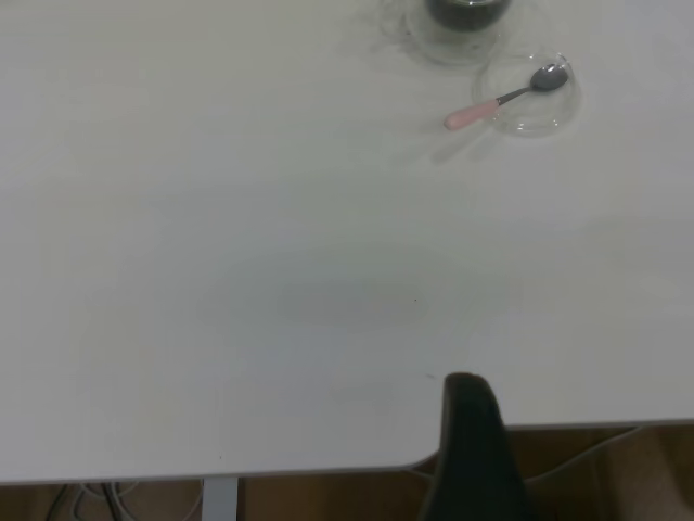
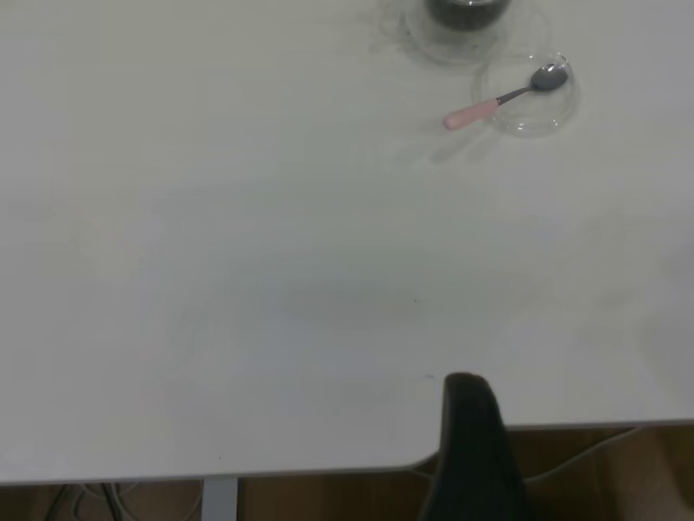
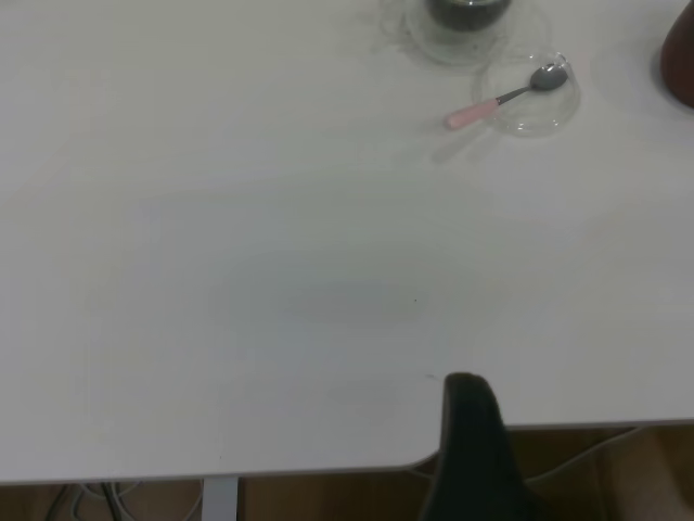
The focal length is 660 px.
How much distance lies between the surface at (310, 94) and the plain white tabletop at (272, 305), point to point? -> 19.8 centimetres
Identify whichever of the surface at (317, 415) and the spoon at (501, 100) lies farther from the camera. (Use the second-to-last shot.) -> the spoon at (501, 100)
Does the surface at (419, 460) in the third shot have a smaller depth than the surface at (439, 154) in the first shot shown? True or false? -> true
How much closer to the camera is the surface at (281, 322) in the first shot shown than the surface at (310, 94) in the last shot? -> 8.8 centimetres
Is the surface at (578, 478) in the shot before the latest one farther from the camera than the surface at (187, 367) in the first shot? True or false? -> true
